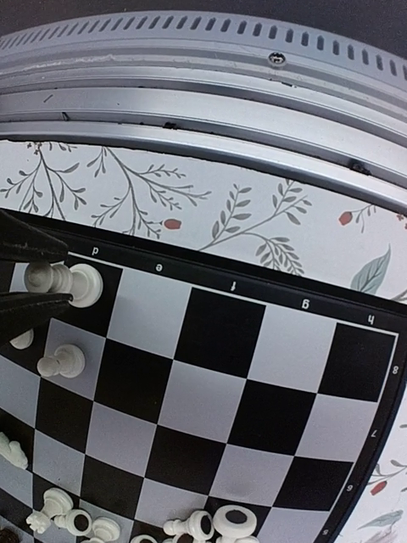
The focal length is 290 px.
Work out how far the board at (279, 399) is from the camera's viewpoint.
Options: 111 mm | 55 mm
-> 111 mm
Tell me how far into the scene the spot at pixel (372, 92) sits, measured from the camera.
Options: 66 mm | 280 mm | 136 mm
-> 136 mm
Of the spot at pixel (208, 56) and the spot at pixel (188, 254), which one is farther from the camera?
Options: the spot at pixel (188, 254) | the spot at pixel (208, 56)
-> the spot at pixel (208, 56)
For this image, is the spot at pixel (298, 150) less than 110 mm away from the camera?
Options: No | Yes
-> No
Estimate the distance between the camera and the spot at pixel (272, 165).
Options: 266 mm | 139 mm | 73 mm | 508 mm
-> 139 mm
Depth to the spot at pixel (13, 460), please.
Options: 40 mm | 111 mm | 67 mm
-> 111 mm
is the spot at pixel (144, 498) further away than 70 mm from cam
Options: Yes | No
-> Yes
